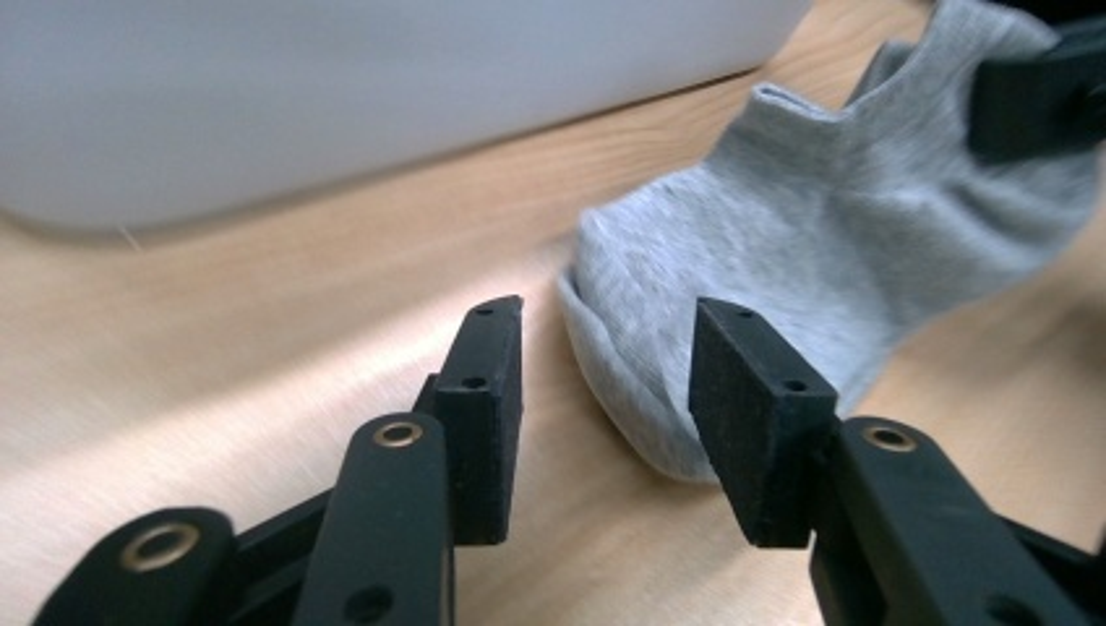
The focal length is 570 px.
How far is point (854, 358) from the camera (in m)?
0.153
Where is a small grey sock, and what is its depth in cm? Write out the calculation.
Pixel: (838, 225)
Opposite edges: (746, 108), (908, 329)
Size in pixels = √((908 − 746)² + (329 − 108)²) = 274 px
Real size ≈ 7.8 cm
Depth = focal length × real size / size in pixels = 570 × 7.8 / 274 = 16.2 cm
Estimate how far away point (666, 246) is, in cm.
15.3
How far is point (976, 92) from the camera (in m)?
0.139
